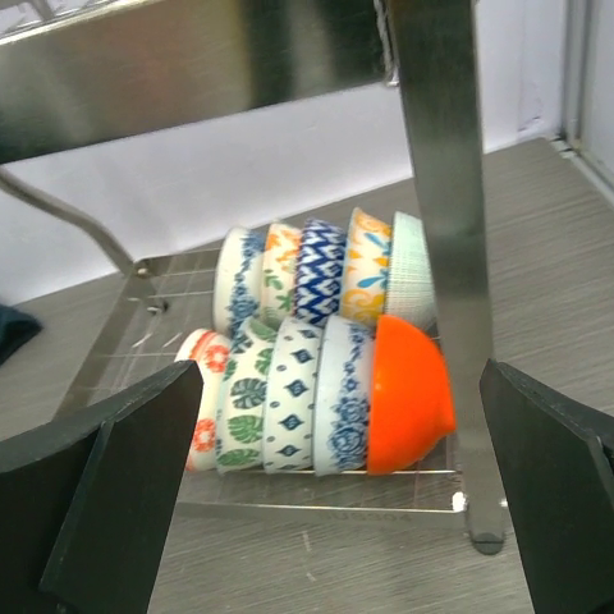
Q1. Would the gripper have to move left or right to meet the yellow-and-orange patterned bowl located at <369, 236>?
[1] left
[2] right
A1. 2

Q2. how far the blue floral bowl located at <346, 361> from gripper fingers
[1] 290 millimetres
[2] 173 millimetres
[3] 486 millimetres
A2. 2

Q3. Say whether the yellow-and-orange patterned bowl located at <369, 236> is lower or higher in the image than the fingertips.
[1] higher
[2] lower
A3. 1

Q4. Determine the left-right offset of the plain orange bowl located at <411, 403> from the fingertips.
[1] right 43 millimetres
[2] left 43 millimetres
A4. 1

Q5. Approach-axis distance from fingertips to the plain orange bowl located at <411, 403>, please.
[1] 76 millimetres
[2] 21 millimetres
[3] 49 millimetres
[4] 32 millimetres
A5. 1

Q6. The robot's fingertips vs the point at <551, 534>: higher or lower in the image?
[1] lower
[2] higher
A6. 2

